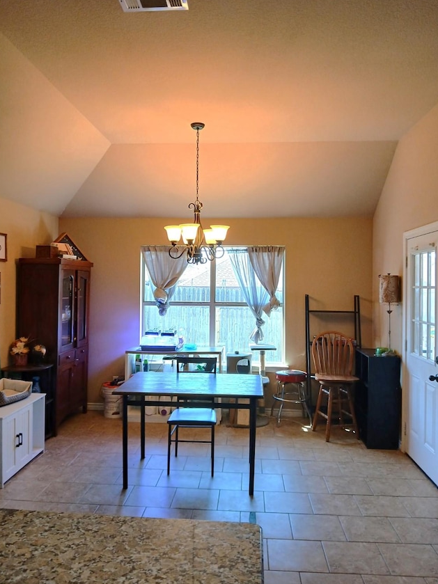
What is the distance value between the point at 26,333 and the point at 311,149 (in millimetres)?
3588

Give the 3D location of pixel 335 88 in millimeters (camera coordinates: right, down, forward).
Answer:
(861, -1504, 3064)

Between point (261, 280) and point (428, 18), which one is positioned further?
point (261, 280)

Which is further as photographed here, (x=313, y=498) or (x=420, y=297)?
(x=420, y=297)

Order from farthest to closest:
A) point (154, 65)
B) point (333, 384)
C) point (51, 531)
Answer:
point (333, 384)
point (154, 65)
point (51, 531)

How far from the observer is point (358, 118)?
357 cm

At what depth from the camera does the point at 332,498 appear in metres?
3.15

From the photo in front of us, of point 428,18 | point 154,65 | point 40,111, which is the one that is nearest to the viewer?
point 428,18

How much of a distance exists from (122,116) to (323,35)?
188cm

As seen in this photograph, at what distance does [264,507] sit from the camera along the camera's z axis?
9.83ft

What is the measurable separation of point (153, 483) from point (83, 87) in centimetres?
315

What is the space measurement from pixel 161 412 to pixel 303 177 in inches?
126

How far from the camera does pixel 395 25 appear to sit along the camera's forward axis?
7.76 feet

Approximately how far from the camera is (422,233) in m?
3.57

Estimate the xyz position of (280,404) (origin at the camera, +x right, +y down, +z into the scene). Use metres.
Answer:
(0.77, 1.39, 5.11)

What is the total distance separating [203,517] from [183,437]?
5.27 feet

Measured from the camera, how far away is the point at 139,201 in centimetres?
508

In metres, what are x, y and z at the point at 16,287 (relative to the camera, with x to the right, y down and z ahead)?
(-2.18, -0.04, 4.43)

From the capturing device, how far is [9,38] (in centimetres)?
260

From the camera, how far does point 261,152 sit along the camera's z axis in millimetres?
4350

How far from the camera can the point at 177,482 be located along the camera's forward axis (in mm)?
3377

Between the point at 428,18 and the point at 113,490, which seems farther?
the point at 113,490

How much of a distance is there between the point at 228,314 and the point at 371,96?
3.07m
